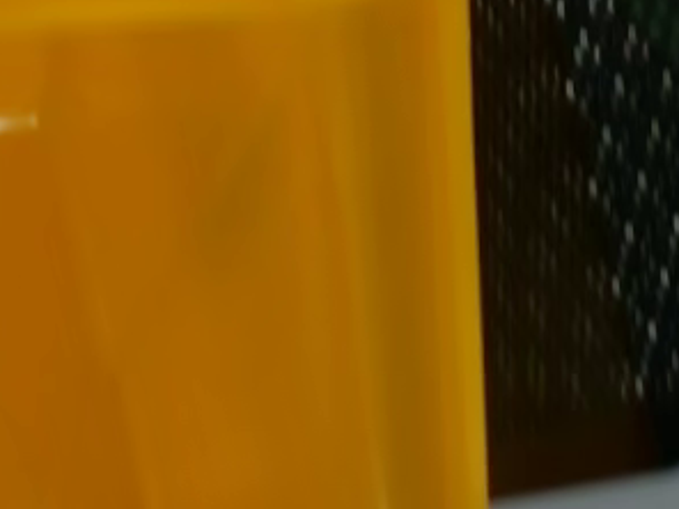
[INFO] distance from camera to the spot at [537, 60]: 17 centimeters
[INFO] camera range to the spot at [466, 228]: 14 centimeters
[INFO] range offset the spot at [599, 503] behind the spot at [471, 207]: 26 centimeters
[INFO] real distance the spot at [599, 503] to the spot at [652, 292]: 26 centimeters
[INFO] farther object (the spot at [5, 150] | the spot at [652, 292]): The spot at [5, 150]
[INFO] the spot at [512, 397] camera range: 18 centimeters
[INFO] distance between the spot at [537, 60] and the spot at [466, 228]: 4 centimeters
